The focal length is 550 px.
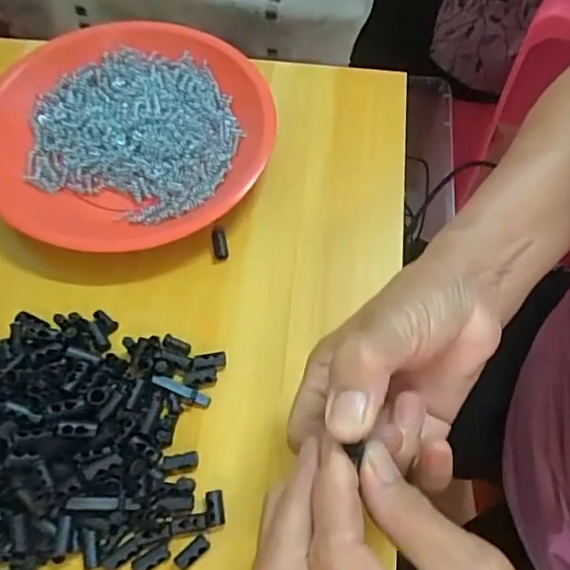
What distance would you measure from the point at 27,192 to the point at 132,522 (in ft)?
0.743

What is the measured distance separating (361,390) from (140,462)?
158 mm

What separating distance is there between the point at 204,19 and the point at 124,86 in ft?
0.589

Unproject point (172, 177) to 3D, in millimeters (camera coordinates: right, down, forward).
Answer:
(-74, -73, 400)

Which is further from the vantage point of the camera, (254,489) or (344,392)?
(254,489)

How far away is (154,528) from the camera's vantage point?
30.0cm

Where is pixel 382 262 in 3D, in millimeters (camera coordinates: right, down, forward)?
(84, -19, 460)

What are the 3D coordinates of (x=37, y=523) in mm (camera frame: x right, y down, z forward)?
(-125, 123, 302)

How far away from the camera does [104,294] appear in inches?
14.77

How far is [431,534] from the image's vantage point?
197mm

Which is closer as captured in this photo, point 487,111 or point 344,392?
point 344,392

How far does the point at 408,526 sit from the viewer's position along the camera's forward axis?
0.201 m

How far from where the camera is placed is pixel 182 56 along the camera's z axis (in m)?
0.443

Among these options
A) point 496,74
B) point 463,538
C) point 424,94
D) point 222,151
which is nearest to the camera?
point 463,538

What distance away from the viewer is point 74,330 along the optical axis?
352 millimetres

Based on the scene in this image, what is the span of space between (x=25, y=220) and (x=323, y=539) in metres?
0.281

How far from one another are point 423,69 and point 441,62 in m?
0.228

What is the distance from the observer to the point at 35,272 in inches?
15.16

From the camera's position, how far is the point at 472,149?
0.742 metres

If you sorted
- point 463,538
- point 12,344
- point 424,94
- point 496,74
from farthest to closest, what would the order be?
point 424,94, point 496,74, point 12,344, point 463,538

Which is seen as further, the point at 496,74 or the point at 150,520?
the point at 496,74

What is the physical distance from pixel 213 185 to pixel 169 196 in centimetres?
3.0

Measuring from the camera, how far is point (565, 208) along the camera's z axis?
0.969ft
